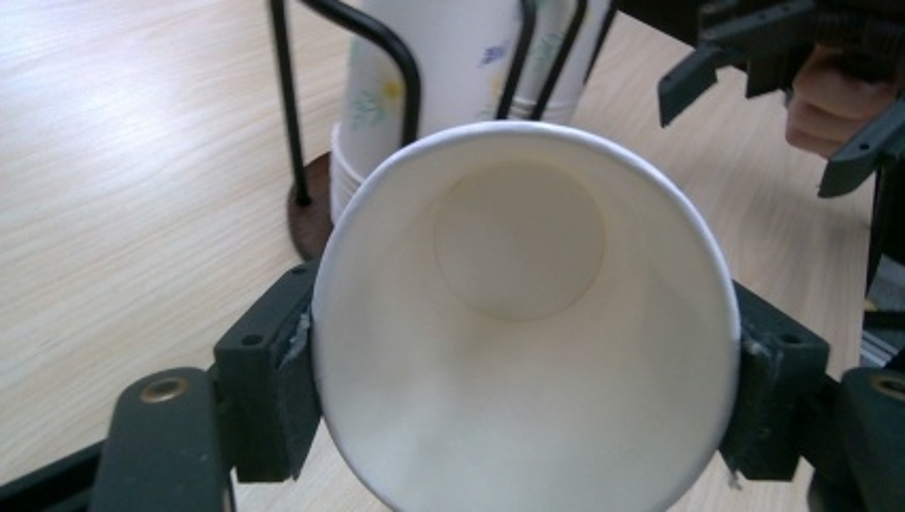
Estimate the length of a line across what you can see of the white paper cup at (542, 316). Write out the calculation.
Physical span ~ 6.7 cm
Edges: (314, 316), (737, 316)
Span in pixels = 737 - 314 = 423 px
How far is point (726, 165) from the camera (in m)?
0.379
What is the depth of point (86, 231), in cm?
21.6
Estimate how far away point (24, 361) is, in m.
0.175
